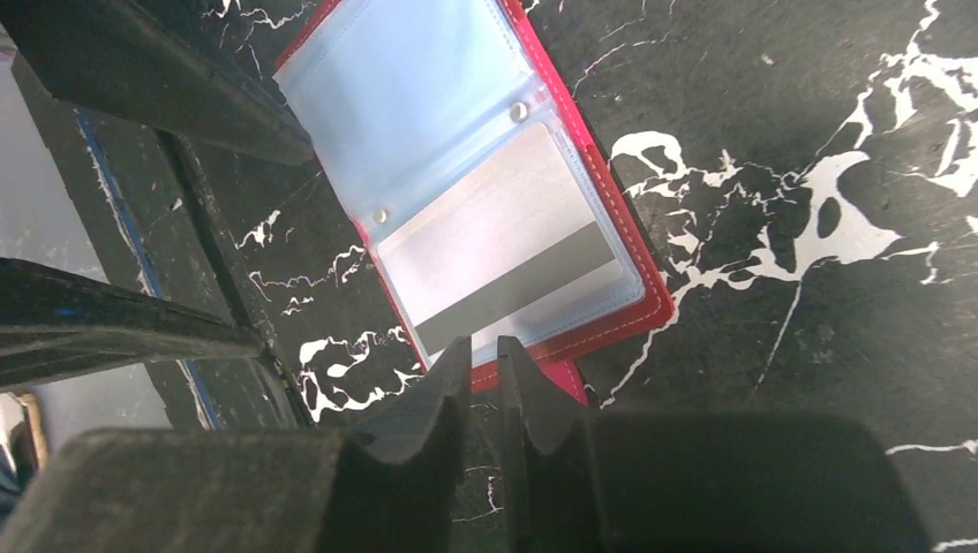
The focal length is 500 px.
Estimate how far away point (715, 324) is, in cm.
14.6
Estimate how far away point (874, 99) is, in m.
0.116
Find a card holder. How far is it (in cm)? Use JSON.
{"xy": [426, 91], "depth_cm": 17.2}
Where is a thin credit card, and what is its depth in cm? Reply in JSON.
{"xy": [501, 254], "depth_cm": 16.9}
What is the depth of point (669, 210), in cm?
14.6
